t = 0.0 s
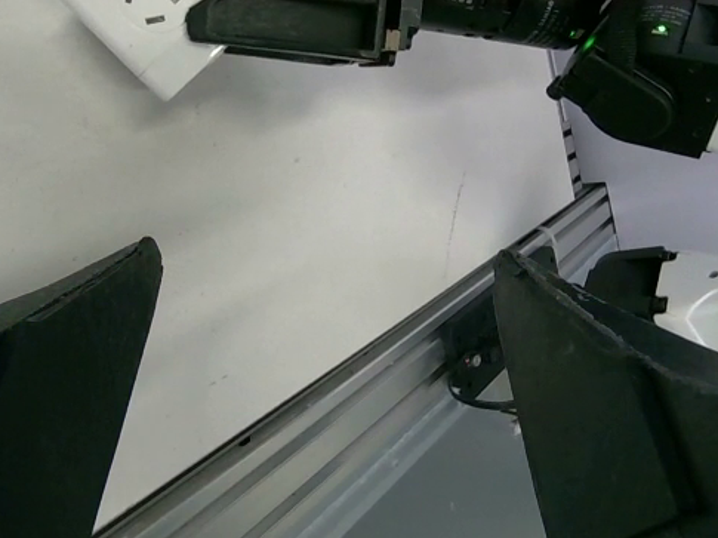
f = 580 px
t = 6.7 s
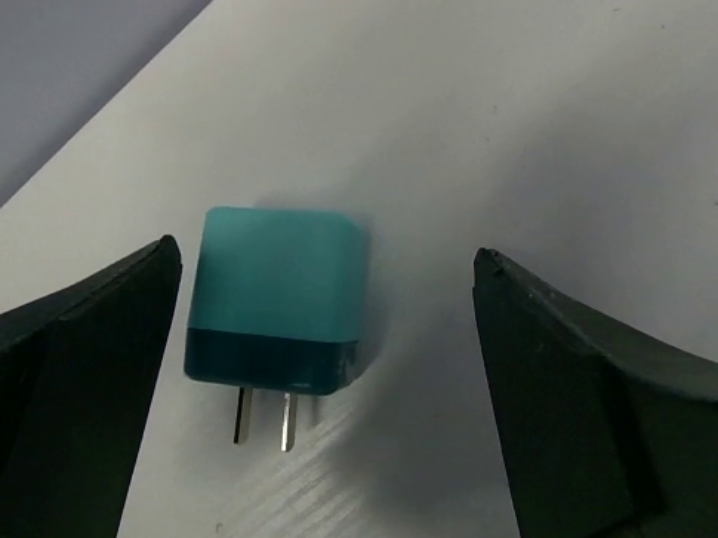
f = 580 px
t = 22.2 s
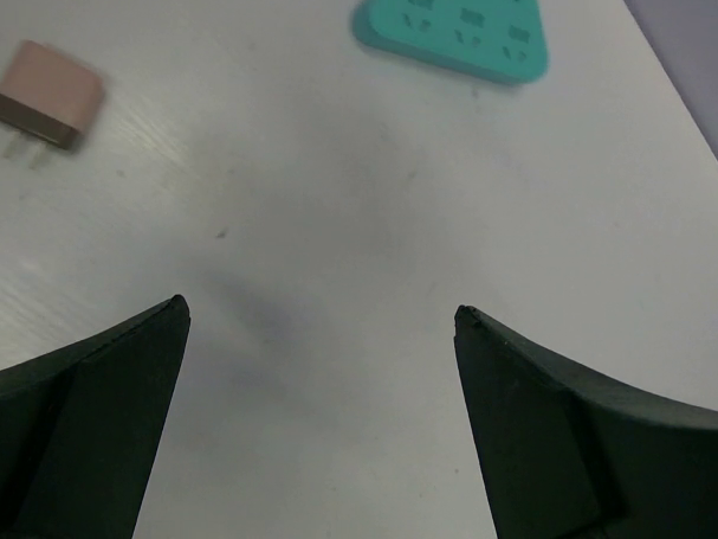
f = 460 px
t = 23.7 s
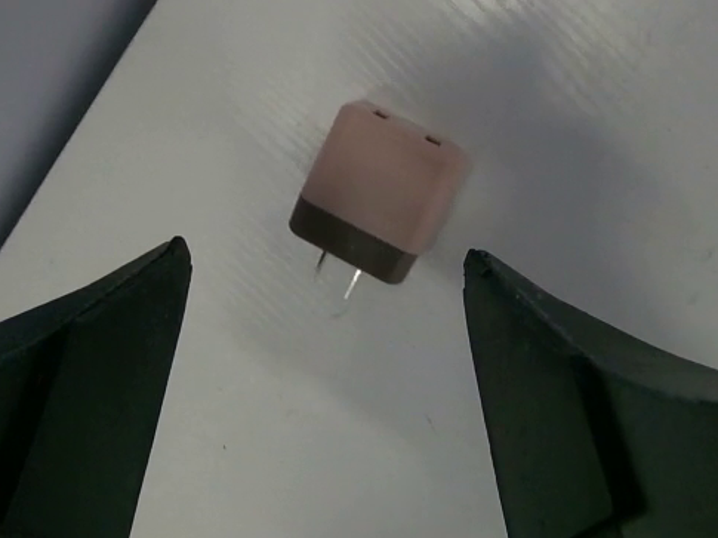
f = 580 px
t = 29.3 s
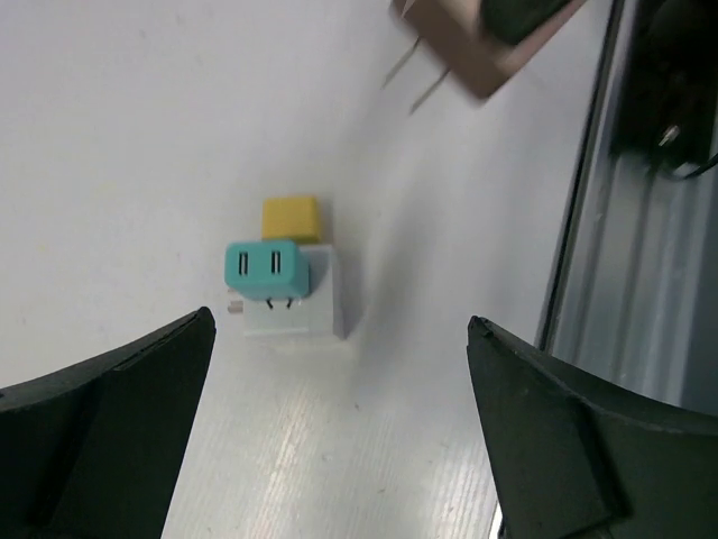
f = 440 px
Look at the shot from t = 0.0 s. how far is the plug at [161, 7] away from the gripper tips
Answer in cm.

14.7cm

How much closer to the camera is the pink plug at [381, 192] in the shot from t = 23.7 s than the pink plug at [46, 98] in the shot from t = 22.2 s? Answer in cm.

6.5cm

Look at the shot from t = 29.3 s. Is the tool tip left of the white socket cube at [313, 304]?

nope

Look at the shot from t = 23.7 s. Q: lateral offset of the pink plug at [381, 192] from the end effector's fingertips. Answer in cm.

right 1.5cm

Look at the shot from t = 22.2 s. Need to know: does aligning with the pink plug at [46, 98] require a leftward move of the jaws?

yep

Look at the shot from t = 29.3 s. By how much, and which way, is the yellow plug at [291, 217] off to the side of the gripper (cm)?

left 4.4cm

